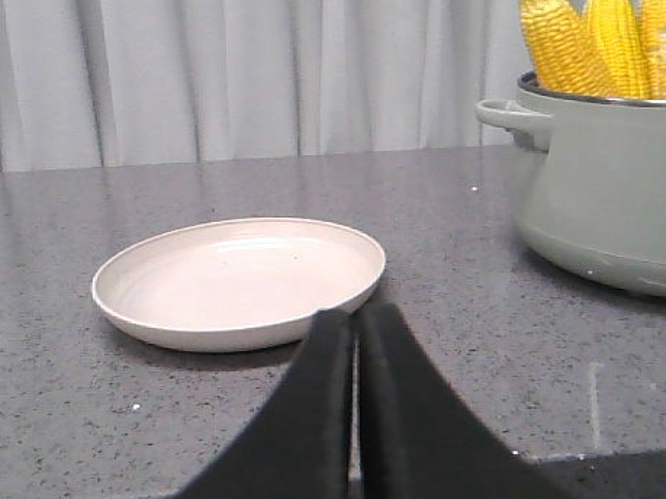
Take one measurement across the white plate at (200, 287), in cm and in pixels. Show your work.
Physical span ≈ 18.3 cm
Opposite edges: (93, 296), (380, 274)
Span in pixels = √((380 - 93)² + (296 - 274)²) = 288 px
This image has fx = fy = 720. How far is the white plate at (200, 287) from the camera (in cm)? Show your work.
Depth = focal length · physical span / span in pixels = 720 · 18.3 / 288 = 45.8 cm
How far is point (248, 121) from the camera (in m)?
0.913
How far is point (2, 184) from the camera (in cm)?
83.7
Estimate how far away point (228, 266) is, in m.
0.534
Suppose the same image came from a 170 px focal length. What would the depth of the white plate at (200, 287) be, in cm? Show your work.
Depth = focal length · physical span / span in pixels = 170 · 18.3 / 288 = 10.8 cm
